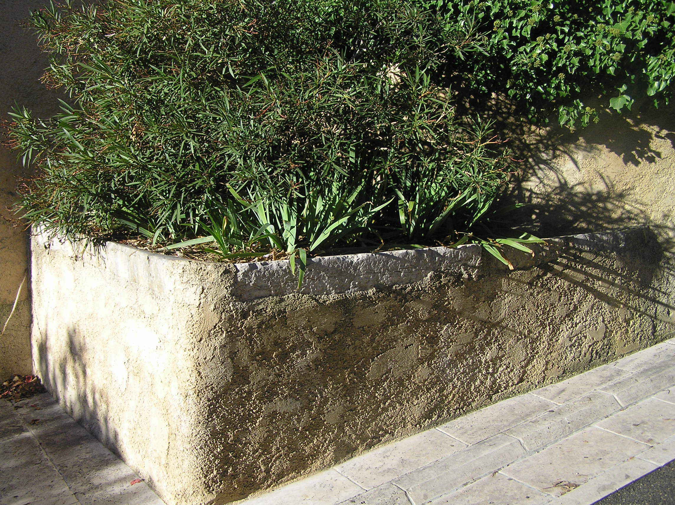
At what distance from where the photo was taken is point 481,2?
4.39m

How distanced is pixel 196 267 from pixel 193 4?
6.57 ft

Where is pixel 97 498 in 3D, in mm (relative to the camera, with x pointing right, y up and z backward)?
(-1448, -1484, -3174)

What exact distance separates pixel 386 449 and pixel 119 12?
3.67m

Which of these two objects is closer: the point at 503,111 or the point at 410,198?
the point at 410,198

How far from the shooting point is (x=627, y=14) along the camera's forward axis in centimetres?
421

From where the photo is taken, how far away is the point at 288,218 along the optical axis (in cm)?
332

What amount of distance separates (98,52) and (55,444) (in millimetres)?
2956

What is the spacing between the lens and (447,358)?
369 cm

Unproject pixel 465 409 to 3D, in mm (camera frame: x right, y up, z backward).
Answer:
(936, -1148, -3854)

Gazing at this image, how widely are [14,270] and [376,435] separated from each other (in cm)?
382

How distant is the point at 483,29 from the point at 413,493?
3.74 meters

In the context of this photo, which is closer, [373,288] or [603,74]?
[373,288]

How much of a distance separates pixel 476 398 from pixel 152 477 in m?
2.29

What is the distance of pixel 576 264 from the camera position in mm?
4328

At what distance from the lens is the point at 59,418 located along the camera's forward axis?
4.42 meters

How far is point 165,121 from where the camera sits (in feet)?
11.7

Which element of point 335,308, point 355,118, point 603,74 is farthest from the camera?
point 603,74

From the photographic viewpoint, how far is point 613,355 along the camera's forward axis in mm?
4703

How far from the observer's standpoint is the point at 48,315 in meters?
4.72

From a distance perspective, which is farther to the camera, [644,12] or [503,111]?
[503,111]

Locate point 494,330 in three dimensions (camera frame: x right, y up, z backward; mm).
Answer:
(1165, -578, -3912)

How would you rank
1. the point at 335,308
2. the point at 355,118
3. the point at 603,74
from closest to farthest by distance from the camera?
the point at 335,308 → the point at 355,118 → the point at 603,74
